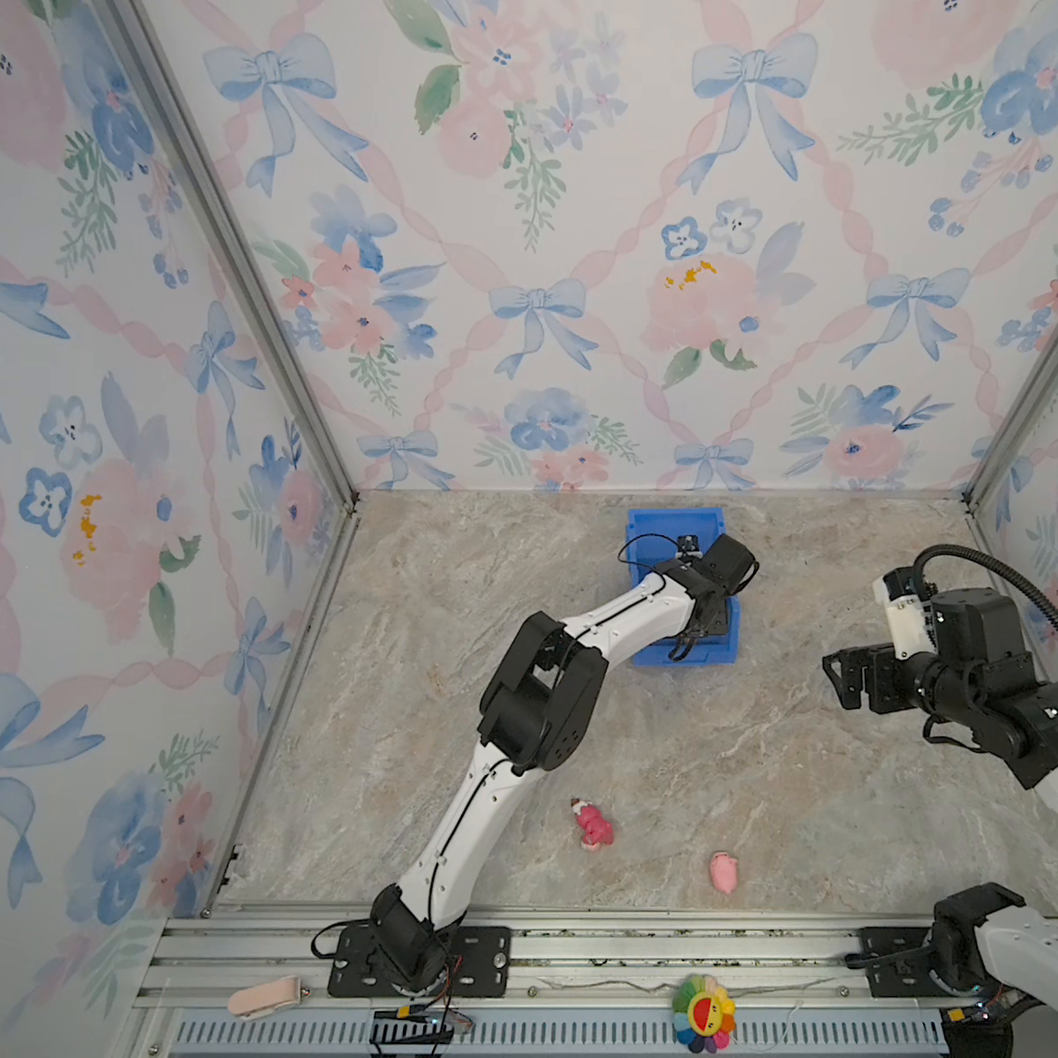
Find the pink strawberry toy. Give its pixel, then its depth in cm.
(594, 830), 81.8 cm
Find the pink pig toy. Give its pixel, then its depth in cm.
(724, 868), 80.8 cm
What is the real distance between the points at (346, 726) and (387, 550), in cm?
32.6
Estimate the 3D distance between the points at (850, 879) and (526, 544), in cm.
70.8
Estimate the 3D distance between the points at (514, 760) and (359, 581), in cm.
62.1
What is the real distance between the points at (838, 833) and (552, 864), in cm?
37.0
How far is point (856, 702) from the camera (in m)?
0.70
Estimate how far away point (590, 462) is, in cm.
120.7
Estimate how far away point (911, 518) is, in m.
1.19
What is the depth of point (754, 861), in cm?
82.9
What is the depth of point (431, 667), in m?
1.00
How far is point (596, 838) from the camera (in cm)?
81.0
